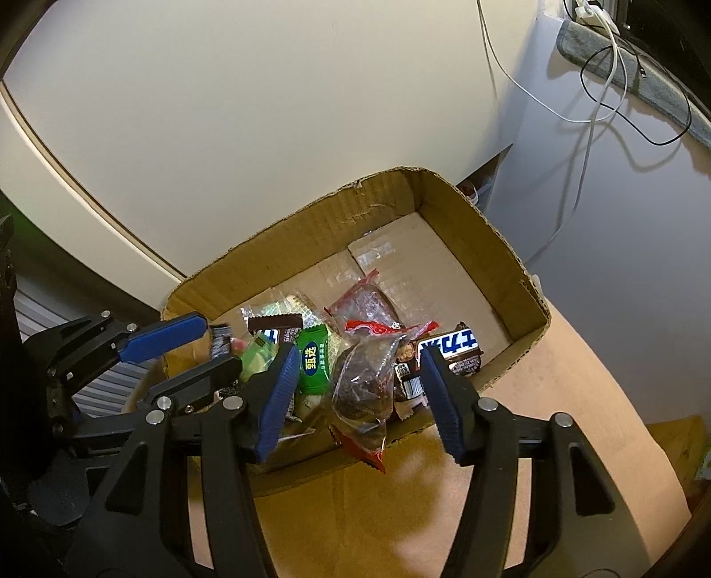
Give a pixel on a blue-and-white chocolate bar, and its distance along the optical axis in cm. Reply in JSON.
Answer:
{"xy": [449, 349], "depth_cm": 16.6}

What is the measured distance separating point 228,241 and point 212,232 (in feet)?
0.07

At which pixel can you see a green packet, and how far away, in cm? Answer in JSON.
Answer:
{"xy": [315, 360], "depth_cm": 17.0}

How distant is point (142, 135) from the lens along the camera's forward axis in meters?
0.11

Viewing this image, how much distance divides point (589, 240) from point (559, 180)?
151 mm

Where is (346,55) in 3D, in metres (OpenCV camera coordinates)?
(-0.009, -0.180, 0.164)

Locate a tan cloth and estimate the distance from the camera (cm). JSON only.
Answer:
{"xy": [577, 400], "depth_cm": 15.8}

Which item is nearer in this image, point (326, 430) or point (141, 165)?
point (141, 165)

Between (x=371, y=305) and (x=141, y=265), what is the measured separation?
0.607 feet

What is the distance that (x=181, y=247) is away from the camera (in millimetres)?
195

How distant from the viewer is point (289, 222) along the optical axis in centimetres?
20.7

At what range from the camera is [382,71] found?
0.640 ft

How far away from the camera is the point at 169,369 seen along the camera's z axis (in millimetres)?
165

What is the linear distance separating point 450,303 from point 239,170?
0.20 m

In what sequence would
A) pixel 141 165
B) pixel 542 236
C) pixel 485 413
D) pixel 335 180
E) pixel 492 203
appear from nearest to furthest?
pixel 485 413 < pixel 141 165 < pixel 335 180 < pixel 542 236 < pixel 492 203

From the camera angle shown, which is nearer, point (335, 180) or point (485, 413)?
point (485, 413)

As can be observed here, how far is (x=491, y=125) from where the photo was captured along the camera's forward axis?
1.227 ft

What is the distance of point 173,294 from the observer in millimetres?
193

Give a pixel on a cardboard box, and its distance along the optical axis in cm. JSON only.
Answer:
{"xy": [489, 240], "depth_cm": 18.0}

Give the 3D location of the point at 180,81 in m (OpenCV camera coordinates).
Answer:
(-0.108, -0.122, 0.107)

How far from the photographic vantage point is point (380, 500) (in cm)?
15.7
